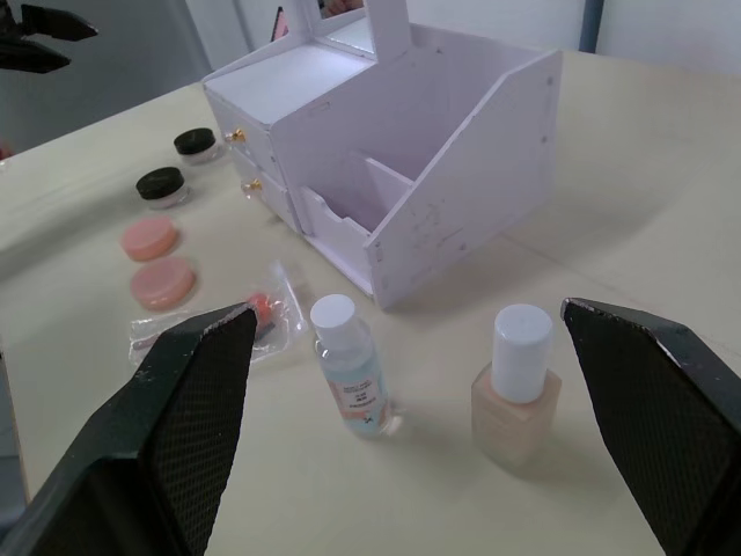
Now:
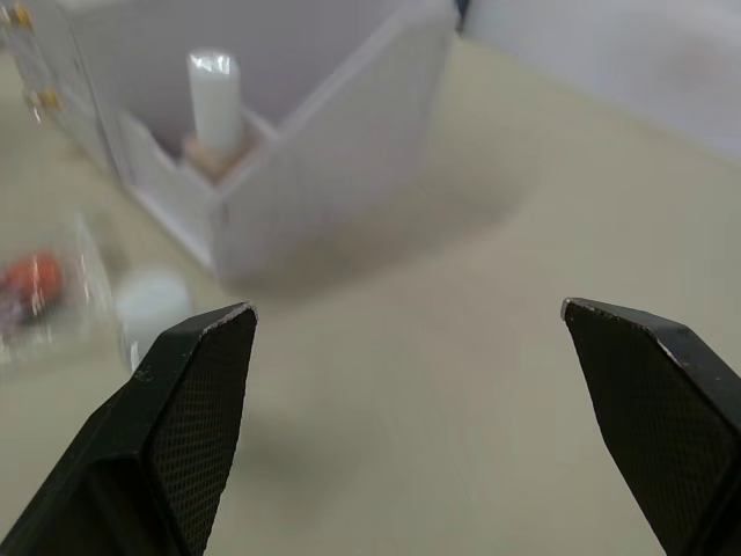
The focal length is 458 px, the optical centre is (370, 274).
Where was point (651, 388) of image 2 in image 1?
on the gripper
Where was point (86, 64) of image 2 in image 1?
[279, 158]
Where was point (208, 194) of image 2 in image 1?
[365, 237]
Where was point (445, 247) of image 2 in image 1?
[577, 260]
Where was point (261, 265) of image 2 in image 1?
[411, 290]
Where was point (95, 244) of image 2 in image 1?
[291, 284]
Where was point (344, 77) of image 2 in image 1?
[461, 132]
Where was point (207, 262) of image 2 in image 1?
[369, 290]
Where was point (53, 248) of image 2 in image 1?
[264, 289]
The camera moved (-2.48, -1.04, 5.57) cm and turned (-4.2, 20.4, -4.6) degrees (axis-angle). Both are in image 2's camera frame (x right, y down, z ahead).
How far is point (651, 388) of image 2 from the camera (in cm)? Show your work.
Same point in image 1: it moves with the camera, so can't triangulate
Depth ≈ 7.1 cm
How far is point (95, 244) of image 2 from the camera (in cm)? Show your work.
Same point in image 1: (291, 284)
Lens distortion: small
Without the rotation = (291, 284) rotated by (4.2, -20.4, 4.6) degrees = (104, 235)
Parallax in x = 104 - 95 = 9 px, too small to triangulate
Depth ≈ 28.5 cm
